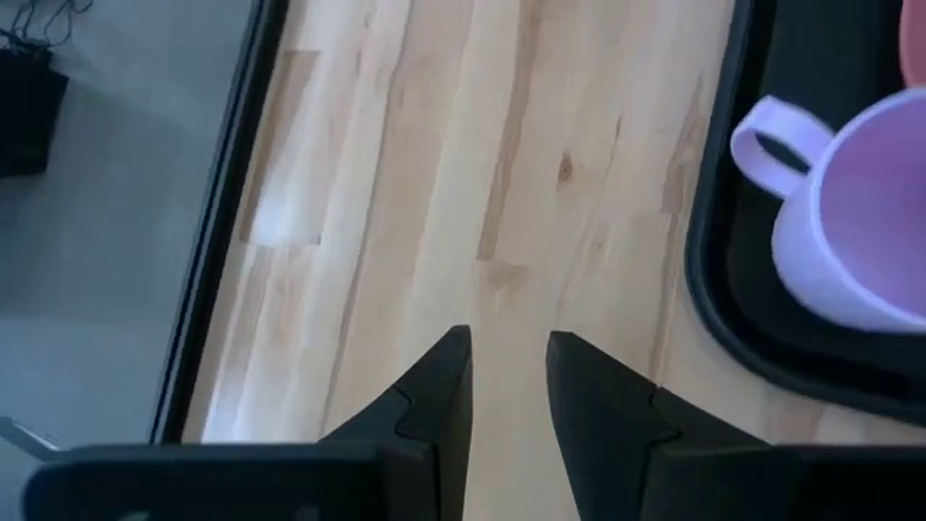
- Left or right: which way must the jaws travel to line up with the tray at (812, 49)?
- With respect to the fingers, the tray at (812, 49) is located on the right.
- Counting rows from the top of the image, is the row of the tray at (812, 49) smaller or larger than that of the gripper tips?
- The row number is smaller for the tray at (812, 49).
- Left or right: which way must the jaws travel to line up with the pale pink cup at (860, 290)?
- With respect to the fingers, the pale pink cup at (860, 290) is located on the right.
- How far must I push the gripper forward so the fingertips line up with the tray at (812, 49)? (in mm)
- The along-axis distance from the fingertips to the tray at (812, 49) works out to 186 millimetres.
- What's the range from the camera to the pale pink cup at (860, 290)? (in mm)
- From the viewpoint of this photo, the pale pink cup at (860, 290) is 161 millimetres away.
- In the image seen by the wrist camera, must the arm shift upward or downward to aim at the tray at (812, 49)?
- To point right at the tray at (812, 49), the image-frame shift for the gripper is up.
